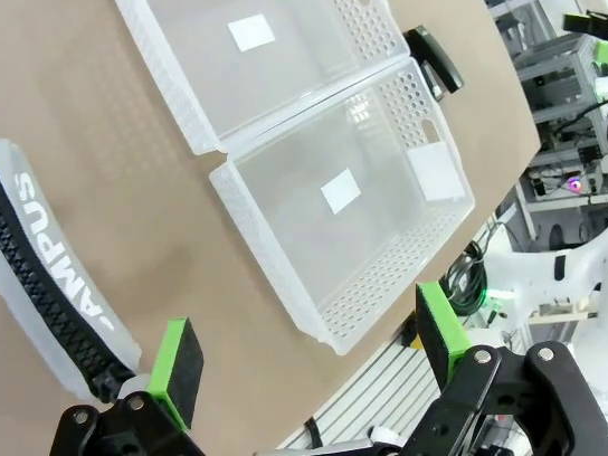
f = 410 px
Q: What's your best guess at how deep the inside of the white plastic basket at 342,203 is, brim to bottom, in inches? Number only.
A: 2.8
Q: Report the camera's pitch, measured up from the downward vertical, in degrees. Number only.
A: 35
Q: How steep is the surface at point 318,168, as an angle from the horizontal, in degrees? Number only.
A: 1
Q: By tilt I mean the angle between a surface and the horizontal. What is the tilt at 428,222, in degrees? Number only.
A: 84
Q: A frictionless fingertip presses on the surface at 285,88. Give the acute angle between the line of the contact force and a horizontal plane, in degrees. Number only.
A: 90
